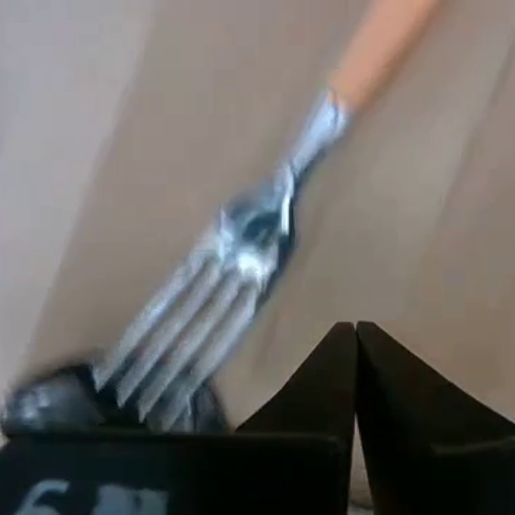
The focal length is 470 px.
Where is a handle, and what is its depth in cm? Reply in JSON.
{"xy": [392, 26], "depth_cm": 12.8}
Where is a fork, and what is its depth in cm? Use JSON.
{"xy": [176, 345], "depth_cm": 13.2}
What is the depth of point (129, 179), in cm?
13.2
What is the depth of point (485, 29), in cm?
12.7
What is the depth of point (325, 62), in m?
0.129
